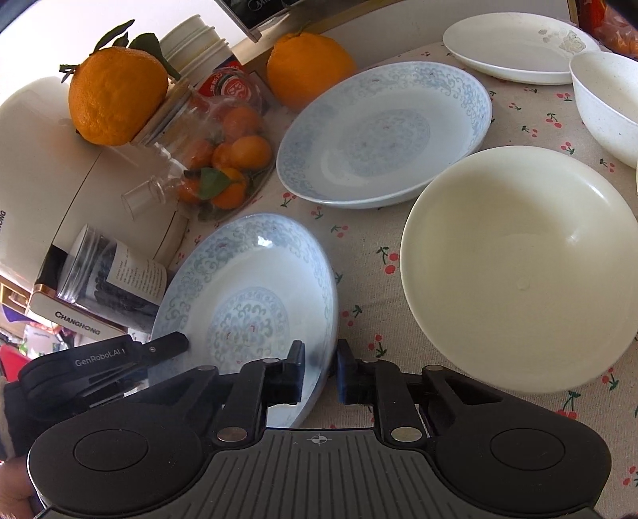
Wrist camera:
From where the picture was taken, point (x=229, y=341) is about 183 millimetres away.
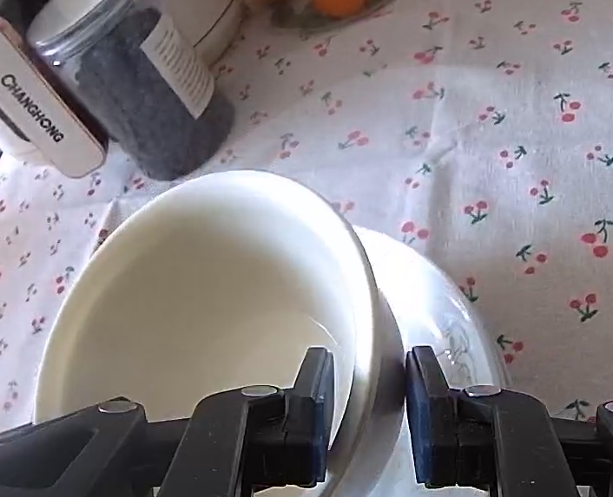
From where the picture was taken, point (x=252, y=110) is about 383 millimetres away.
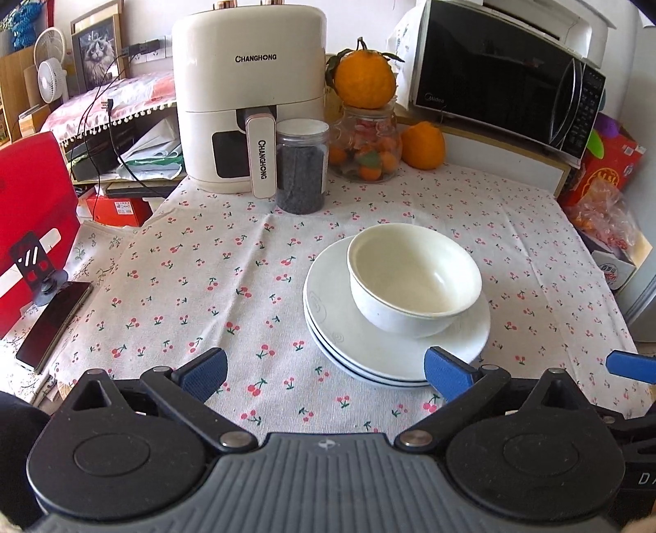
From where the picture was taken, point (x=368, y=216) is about 376 millimetres away.
